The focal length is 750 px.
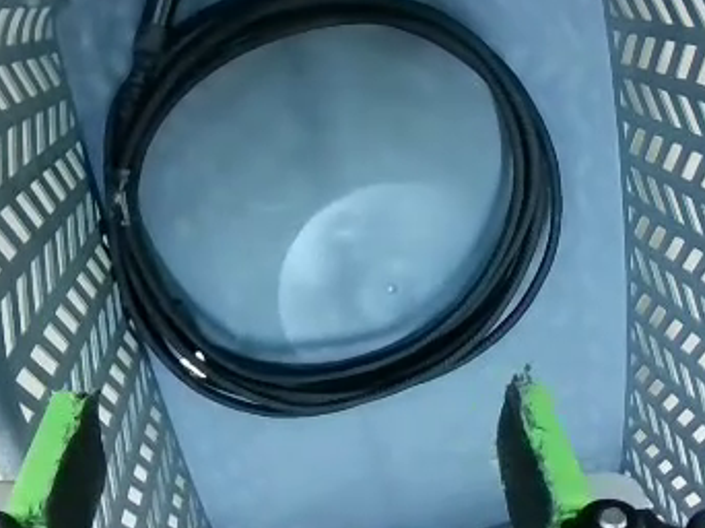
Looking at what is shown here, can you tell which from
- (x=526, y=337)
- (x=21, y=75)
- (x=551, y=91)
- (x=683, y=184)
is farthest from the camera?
(x=526, y=337)

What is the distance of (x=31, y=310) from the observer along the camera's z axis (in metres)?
0.184

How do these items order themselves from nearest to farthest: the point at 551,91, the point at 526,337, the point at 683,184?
the point at 683,184, the point at 551,91, the point at 526,337

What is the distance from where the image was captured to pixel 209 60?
9.25 inches

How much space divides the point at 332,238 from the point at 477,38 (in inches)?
3.59

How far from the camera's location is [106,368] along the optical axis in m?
0.234

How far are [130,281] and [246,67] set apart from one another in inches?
3.47

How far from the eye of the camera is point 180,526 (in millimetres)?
281

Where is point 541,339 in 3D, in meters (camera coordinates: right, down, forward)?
(0.080, 0.033, 0.310)

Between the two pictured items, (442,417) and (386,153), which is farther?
(442,417)

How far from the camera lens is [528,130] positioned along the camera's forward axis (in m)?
0.263

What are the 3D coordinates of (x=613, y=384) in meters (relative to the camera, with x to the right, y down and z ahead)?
(0.120, 0.057, 0.327)

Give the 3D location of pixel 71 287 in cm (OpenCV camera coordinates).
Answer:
(-8.5, 0.8, 21.6)

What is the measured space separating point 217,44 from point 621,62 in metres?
0.147

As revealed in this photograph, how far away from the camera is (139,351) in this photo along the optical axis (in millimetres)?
278

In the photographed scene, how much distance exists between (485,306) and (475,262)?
18 mm

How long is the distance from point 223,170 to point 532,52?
12.2 centimetres

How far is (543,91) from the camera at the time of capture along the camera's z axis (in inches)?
10.56

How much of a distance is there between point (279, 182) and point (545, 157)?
99 millimetres

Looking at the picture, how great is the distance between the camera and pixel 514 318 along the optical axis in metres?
0.287

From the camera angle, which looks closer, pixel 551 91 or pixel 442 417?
pixel 551 91

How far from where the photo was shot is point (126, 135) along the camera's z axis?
244mm

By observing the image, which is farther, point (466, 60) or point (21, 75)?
point (466, 60)
